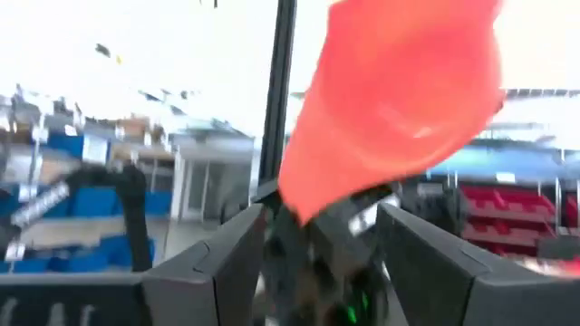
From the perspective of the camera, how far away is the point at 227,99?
11.338ft

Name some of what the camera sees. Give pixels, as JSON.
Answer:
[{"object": "cup", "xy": [398, 100]}]

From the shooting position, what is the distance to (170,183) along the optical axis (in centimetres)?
382.6

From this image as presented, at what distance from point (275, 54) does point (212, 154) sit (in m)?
3.602

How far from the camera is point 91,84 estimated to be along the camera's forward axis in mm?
2748

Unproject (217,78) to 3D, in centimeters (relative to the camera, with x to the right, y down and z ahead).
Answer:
(-78.9, -93.8, 318.6)

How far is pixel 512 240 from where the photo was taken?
10.587 ft

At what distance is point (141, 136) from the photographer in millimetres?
3350

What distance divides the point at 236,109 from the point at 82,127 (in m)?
1.627

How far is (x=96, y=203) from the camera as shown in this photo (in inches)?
113.09

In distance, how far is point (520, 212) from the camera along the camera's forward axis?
3297 mm

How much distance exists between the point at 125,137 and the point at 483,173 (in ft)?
13.810

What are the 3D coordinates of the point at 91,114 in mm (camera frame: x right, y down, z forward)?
(-1978, -497, 2886)

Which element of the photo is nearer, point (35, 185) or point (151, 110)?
point (35, 185)

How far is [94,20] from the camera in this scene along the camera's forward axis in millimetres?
2455

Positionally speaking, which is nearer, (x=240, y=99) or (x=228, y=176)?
(x=240, y=99)

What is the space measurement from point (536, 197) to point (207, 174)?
4.049 meters
